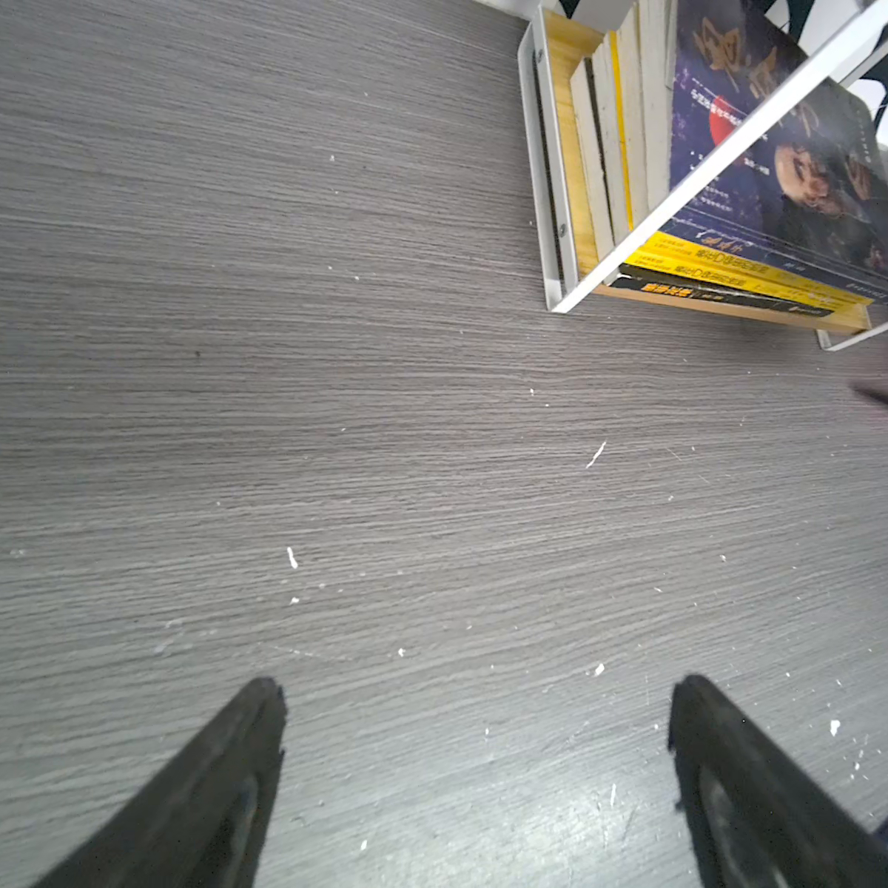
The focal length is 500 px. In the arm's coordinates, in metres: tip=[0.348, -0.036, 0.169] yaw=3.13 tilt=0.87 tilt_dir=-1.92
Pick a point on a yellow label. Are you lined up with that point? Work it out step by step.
Yellow label: pixel (754, 269)
Where the gripper would land if it went straight down: (346, 654)
Gap right in the picture ≈ 0.223 m
Gap up in the picture ≈ 0.204 m
Picture right, in the arm's axes = (cos(yaw), sin(yaw)) = (cos(3.13), sin(3.13)) = (-1.000, 0.012)
Picture up, in the arm's axes = (-sin(yaw), cos(yaw)) = (-0.012, -1.000)
Move = gap right × picture right + gap up × picture up = 0.223 × (-1.000, 0.012) + 0.204 × (-0.012, -1.000) = (-0.225, -0.201) m
Target = tip + move = (0.348, -0.036) + (-0.225, -0.201) = (0.123, -0.237) m
Distance to move = √((-0.225)² + (-0.201)²) = 0.302 m
Lined up (within 0.02 m)? 0.302 ≥ 0.02, so no
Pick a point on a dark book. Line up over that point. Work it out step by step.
Dark book: pixel (793, 211)
Where the gripper would land if it went straight down: (346, 654)
Gap right in the picture ≈ 0.240 m
Gap up in the picture ≈ 0.235 m
Picture right, in the arm's axes = (cos(yaw), sin(yaw)) = (cos(3.13), sin(3.13)) = (-1.000, 0.012)
Picture up, in the arm's axes = (-sin(yaw), cos(yaw)) = (-0.012, -1.000)
Move = gap right × picture right + gap up × picture up = 0.240 × (-1.000, 0.012) + 0.235 × (-0.012, -1.000) = (-0.243, -0.232) m
Target = tip + move = (0.348, -0.036) + (-0.243, -0.232) = (0.105, -0.268) m
Distance to move = √((-0.243)² + (-0.232)²) = 0.336 m
Lined up to begin with (within 0.02 m)? 0.336 ≥ 0.02, so no
